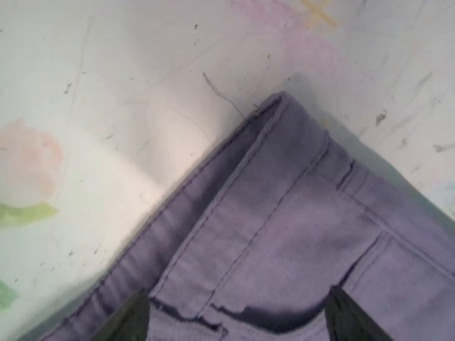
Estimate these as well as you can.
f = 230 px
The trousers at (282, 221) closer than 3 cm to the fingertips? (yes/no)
no
